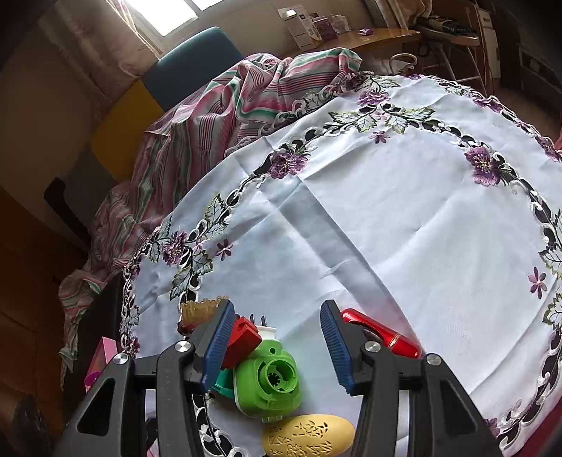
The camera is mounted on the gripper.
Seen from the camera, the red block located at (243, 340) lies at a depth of 0.135 m.
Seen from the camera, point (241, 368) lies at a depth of 0.133 m.
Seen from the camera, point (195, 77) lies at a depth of 0.646 m.
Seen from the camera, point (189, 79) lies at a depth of 0.643 m.
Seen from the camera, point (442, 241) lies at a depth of 0.158 m.
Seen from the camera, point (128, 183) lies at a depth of 0.736 m.
